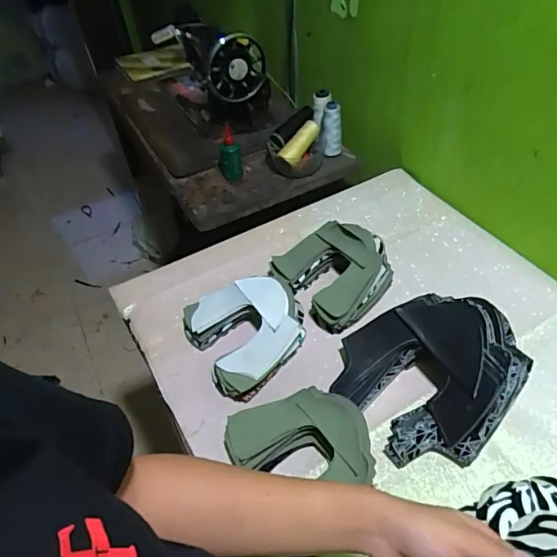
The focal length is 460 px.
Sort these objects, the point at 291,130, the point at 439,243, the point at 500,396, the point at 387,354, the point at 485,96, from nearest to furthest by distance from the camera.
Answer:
the point at 500,396 < the point at 387,354 < the point at 485,96 < the point at 439,243 < the point at 291,130

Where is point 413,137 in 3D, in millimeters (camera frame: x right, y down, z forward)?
(264, -275, 905)

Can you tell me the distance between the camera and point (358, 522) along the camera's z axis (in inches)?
13.85

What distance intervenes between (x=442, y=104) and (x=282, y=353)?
0.520 meters

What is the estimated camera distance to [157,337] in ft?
2.351

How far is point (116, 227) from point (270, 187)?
1.279 m

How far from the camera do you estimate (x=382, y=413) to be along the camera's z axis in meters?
0.612

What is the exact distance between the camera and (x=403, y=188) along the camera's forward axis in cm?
91.9

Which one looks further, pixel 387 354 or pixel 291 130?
pixel 291 130

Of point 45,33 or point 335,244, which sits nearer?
point 335,244

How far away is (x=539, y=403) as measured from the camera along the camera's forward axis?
1.927 feet

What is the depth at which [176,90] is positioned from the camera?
123.3 cm

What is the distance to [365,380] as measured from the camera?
0.612 meters

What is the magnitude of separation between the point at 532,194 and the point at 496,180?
0.072 metres

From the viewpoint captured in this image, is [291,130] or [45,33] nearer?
[291,130]

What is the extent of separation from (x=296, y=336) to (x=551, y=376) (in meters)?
0.340

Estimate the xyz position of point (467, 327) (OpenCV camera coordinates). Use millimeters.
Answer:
(230, 59, 564)

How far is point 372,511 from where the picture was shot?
35.3 centimetres

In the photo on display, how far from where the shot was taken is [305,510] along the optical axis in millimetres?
358

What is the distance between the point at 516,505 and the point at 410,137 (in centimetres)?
66.4

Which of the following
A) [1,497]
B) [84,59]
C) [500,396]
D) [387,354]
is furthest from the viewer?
[84,59]

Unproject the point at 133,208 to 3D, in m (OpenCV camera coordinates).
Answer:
(-0.681, -0.328, 2.177)

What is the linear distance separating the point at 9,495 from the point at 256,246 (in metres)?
0.673
